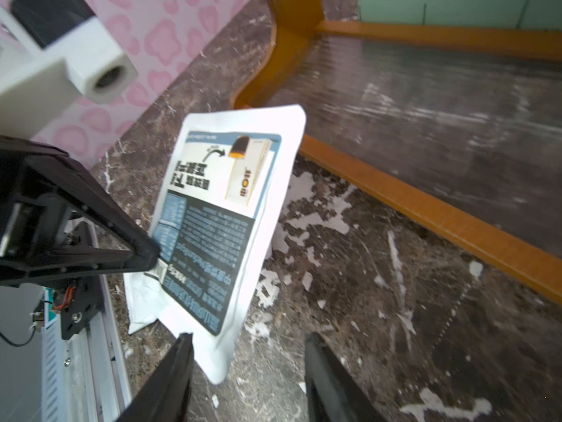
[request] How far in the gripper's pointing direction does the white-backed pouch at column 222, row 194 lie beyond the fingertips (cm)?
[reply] Roughly 5.7 centimetres.
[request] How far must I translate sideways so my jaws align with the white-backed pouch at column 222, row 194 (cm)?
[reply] It's 1.5 centimetres to the left.
